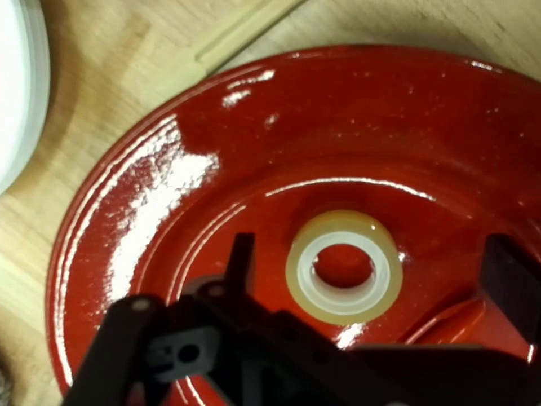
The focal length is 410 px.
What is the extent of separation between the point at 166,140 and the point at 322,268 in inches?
3.16

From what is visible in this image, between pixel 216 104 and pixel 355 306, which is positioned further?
pixel 355 306

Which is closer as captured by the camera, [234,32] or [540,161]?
[540,161]

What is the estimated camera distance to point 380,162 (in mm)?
151

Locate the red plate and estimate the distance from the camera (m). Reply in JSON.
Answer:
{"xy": [377, 113], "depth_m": 0.137}

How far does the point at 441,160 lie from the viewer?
14.4 cm

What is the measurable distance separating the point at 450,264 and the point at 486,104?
0.068 meters

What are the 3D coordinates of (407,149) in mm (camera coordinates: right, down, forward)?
(49, -19, 144)

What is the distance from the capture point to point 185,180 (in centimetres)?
15.5

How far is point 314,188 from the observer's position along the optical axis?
0.162m

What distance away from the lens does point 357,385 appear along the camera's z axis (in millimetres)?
72

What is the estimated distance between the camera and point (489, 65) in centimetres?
12.2

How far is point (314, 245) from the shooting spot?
0.161 m

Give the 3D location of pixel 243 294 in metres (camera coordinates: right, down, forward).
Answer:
(-0.007, 0.025, 0.114)

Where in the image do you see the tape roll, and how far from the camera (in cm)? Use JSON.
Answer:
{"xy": [344, 298], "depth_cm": 16.9}

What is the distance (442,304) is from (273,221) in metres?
0.080

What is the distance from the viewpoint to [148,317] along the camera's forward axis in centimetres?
10.2

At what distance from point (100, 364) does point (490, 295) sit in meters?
0.133
